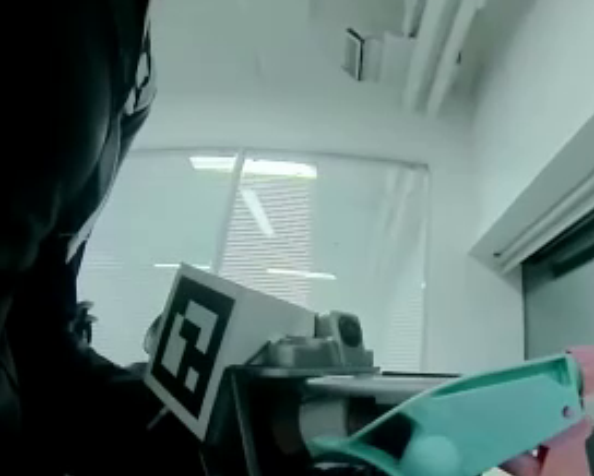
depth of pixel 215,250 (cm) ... 204
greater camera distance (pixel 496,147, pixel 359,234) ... pixel 359,234
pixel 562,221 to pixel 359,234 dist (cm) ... 110
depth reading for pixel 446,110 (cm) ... 213
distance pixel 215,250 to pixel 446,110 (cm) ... 172
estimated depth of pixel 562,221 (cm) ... 105
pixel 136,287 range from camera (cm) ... 205
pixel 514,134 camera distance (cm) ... 130
